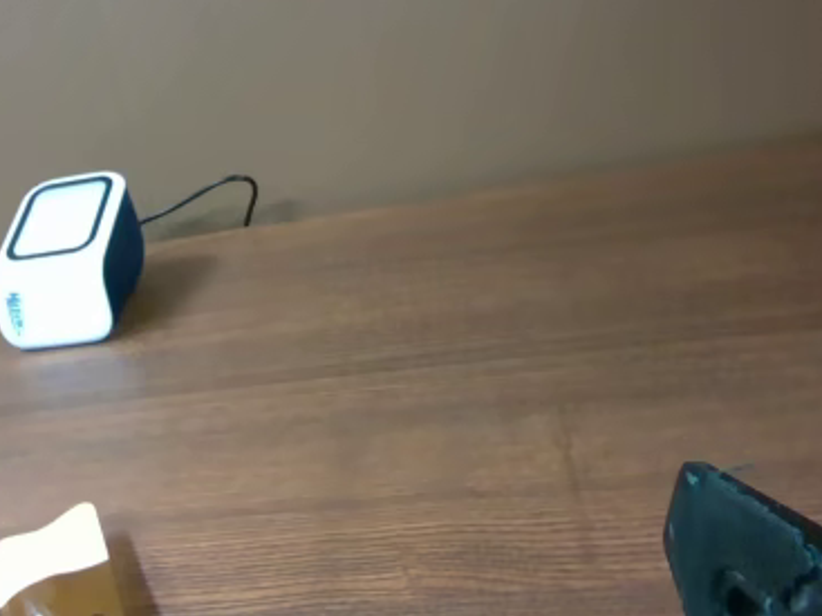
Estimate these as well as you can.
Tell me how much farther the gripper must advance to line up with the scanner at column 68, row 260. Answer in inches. 14.9 inches
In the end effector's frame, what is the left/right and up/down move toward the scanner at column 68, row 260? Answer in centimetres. Left: 17.6 centimetres and down: 15.9 centimetres
